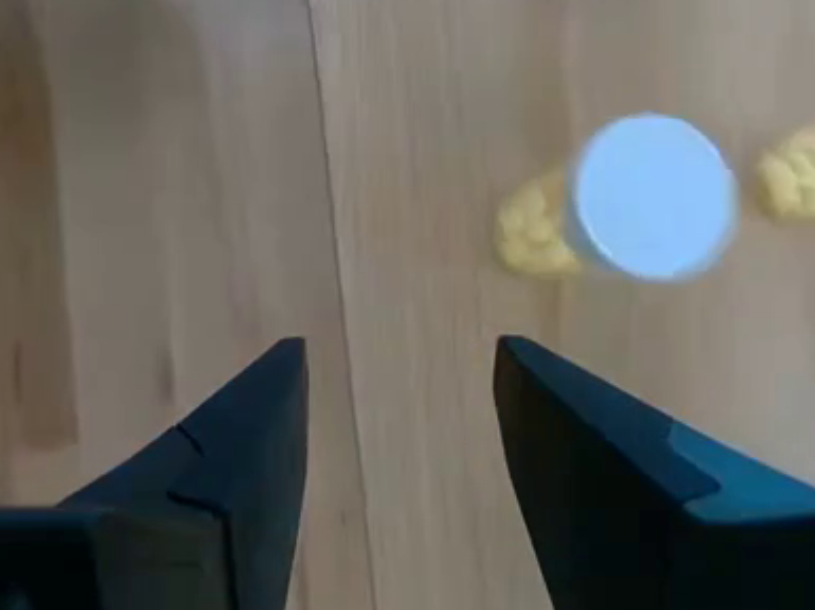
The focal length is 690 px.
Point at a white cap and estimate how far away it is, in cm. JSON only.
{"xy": [653, 191], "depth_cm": 10.6}
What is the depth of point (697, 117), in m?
0.17
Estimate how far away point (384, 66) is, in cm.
16.9
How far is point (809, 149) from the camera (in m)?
0.17
